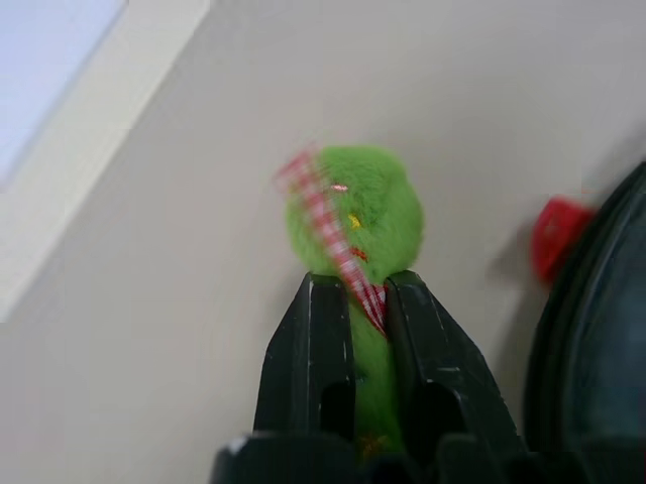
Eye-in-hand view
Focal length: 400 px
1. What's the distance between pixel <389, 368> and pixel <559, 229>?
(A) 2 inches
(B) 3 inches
B
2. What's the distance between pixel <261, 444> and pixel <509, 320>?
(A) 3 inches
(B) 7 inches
A
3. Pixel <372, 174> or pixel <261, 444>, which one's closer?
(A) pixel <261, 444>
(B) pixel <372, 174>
A
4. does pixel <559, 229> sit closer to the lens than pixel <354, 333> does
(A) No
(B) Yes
A
